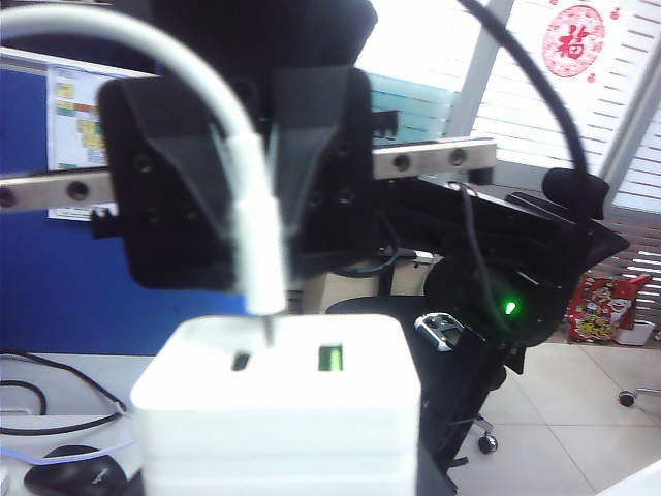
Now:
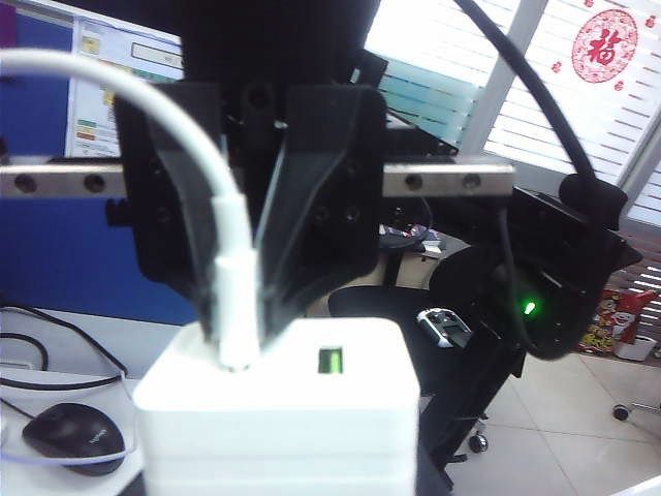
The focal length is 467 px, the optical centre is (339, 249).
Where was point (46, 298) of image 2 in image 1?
[43, 341]
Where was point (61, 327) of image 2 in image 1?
[57, 369]
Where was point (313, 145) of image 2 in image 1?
moved
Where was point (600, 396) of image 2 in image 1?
[605, 384]
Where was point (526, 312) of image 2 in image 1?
[507, 312]
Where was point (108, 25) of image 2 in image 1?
[82, 70]
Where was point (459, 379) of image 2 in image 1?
[452, 387]
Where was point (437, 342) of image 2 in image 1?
[436, 347]
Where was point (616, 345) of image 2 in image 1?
[615, 332]
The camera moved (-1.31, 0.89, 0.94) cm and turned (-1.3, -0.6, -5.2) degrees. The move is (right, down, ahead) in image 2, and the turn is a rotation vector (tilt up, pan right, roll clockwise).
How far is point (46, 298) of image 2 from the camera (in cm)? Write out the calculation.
Same point in image 1: (43, 341)
Lens distortion: small
Without the rotation = (43, 341) rotated by (1.3, 0.6, 5.2) degrees = (44, 303)
Shift in y = 303 - 298 = 5 px, too small to triangulate
Depth ≈ 73.5 cm
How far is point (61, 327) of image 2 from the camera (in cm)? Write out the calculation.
Same point in image 1: (57, 369)
Lens distortion: small
Without the rotation = (57, 369) rotated by (1.3, 0.6, 5.2) degrees = (56, 332)
Shift in x = 56 - 61 = -5 px, too small to triangulate
Depth ≈ 71.8 cm
